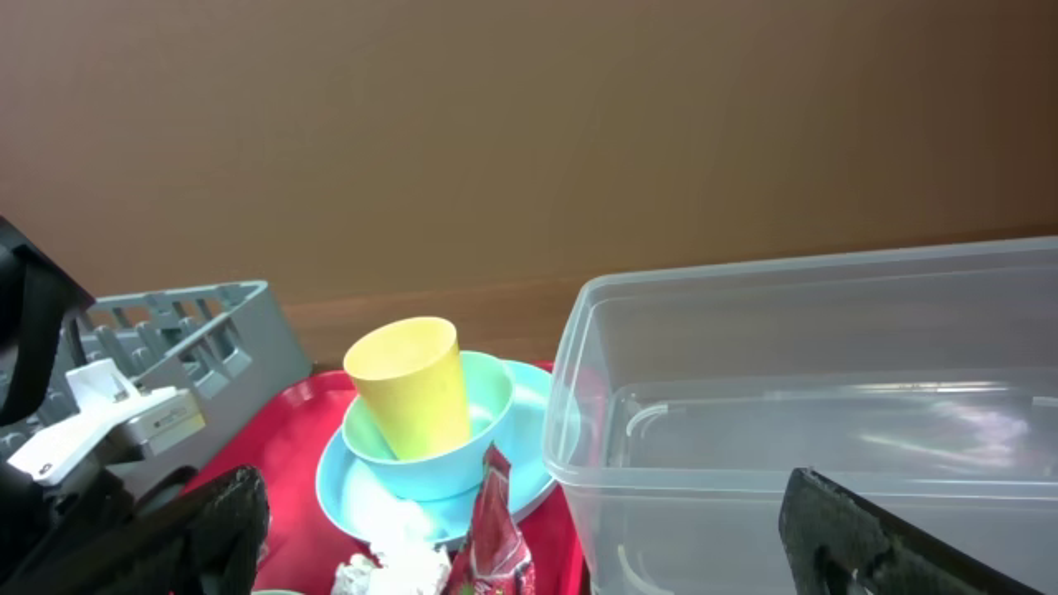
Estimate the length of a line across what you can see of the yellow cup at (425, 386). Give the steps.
Physical size ≈ 6.5 cm
Edges: (359, 397), (464, 380)
Size in pixels = sqrt((464 - 359)^2 + (397 - 380)^2) = 106 px
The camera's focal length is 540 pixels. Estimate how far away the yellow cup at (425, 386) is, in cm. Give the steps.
Depth = focal length * physical size / size in pixels = 540 * 6.5 / 106 = 33.1 cm
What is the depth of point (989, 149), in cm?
50.7
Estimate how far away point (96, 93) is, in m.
0.63
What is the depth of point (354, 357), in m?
0.35
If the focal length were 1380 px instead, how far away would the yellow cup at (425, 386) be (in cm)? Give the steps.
Depth = focal length * physical size / size in pixels = 1380 * 6.5 / 106 = 84.6 cm
